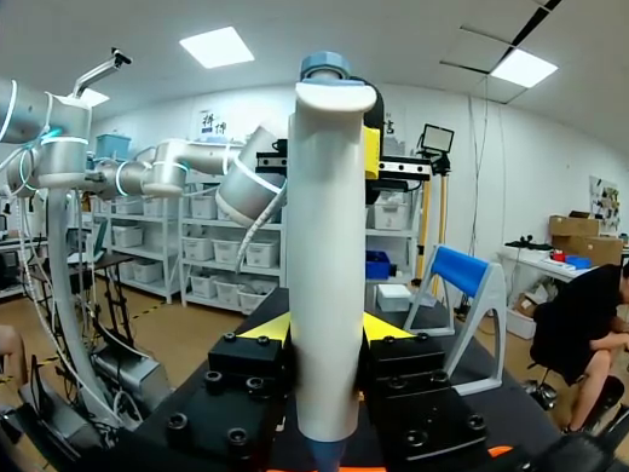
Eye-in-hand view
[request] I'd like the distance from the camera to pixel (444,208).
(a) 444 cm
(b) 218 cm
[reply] (b)
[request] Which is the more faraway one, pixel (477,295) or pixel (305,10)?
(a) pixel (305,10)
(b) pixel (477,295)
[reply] (a)
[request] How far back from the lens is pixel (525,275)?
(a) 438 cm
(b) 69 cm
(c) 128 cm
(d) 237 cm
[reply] (d)
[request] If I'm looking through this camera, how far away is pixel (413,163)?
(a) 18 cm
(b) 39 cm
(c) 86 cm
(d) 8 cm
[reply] (a)
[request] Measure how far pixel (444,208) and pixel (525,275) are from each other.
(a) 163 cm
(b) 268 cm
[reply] (a)
